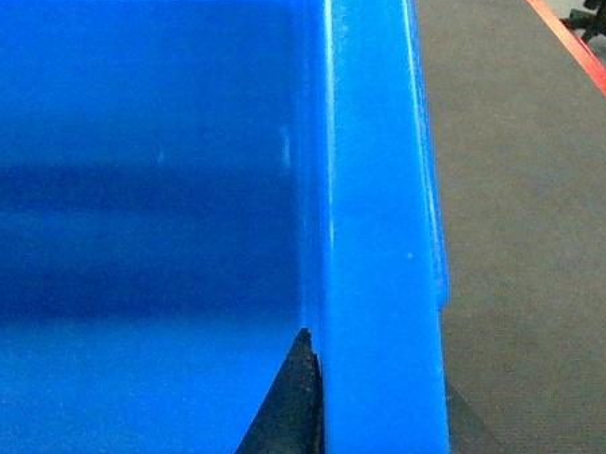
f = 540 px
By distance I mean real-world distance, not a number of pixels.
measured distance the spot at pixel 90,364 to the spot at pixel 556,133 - 560 millimeters
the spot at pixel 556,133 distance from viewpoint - 604 millimeters
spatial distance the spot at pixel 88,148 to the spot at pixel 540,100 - 585 millimeters
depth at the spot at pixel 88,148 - 252 millimeters
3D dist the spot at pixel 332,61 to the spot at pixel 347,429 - 55 millimeters
